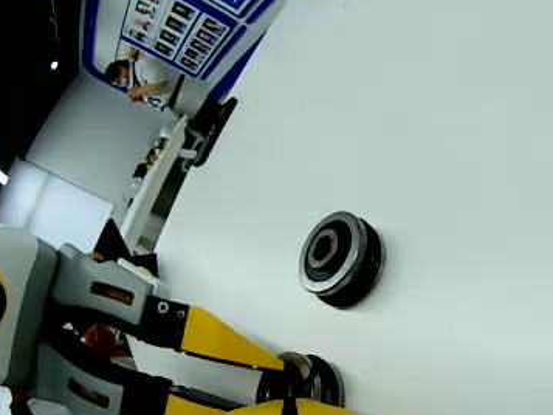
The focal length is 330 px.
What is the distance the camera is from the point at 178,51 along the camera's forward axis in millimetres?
3090

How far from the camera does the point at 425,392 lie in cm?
9.4

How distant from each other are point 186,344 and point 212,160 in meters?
0.468

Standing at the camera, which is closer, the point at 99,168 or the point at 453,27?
the point at 453,27

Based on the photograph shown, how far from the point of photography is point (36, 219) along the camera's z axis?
337.7 centimetres

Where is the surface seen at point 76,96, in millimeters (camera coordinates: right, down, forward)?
(-2744, -1609, 3749)

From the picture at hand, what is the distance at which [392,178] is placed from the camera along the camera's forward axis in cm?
16.5

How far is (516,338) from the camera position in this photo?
77mm

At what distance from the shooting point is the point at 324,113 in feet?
0.900

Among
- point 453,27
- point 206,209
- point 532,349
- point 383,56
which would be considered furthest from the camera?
point 206,209

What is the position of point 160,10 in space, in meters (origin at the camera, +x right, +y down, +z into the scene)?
(-1.096, -1.899, 2.561)

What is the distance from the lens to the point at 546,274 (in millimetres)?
78

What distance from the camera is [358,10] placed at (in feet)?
1.130

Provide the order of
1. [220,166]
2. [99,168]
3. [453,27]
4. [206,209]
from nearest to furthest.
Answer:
[453,27], [206,209], [220,166], [99,168]

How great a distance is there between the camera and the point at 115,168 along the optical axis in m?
3.870

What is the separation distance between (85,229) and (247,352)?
4.248m

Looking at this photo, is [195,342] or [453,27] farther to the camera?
[453,27]

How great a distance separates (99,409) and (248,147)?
0.346 metres

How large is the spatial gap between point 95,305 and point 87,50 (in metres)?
4.441

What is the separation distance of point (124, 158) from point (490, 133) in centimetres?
437.7

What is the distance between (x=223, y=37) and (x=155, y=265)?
9.183 ft

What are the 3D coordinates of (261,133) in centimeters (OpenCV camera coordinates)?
(-1.9, -9.1, 39.9)

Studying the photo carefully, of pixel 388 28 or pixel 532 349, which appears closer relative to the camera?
pixel 532 349
